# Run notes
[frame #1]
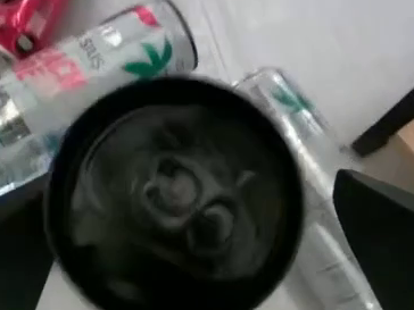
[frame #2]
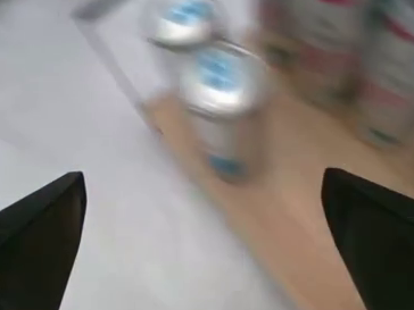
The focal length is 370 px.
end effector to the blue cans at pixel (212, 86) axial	11.6 centimetres
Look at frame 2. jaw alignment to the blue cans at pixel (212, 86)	right by 1.5 centimetres, then up by 0.4 centimetres
